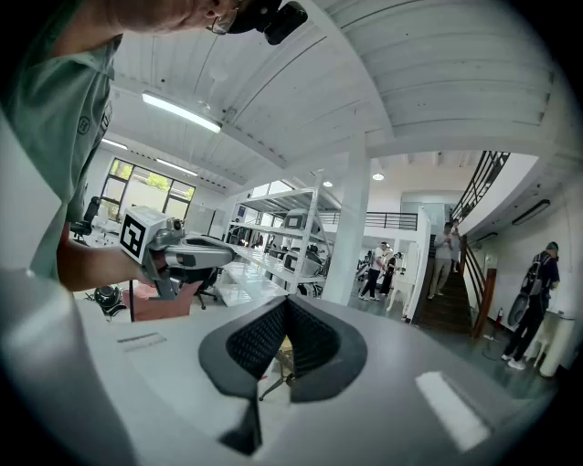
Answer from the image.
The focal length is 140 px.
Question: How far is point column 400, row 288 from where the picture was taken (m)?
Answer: approx. 2.565 m

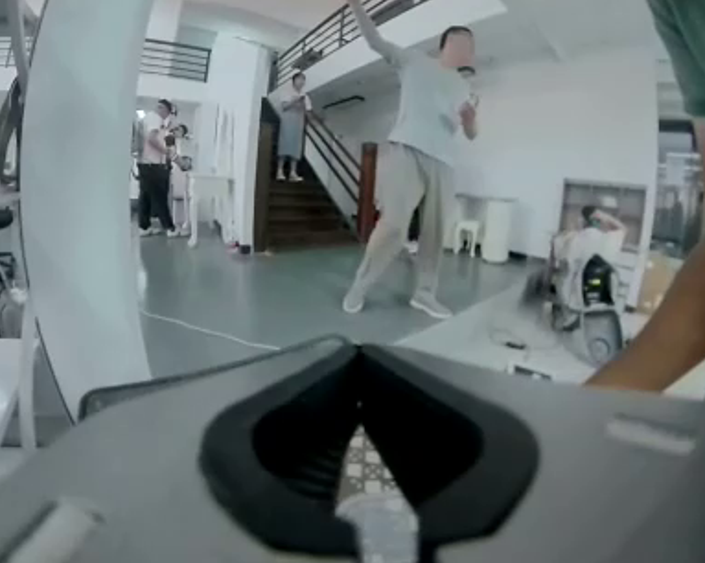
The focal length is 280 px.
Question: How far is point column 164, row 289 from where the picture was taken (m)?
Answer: approx. 1.681 m

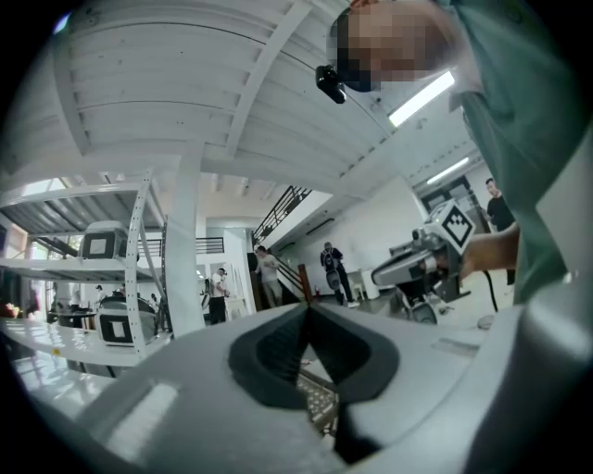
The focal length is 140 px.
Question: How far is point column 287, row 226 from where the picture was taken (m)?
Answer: approx. 4.301 m

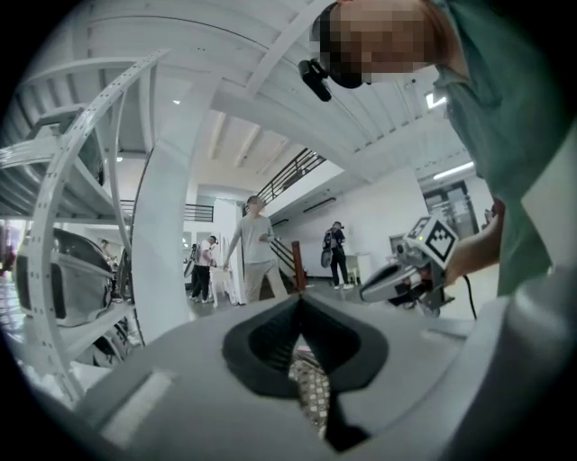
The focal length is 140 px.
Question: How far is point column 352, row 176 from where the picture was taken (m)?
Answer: approx. 3.142 m

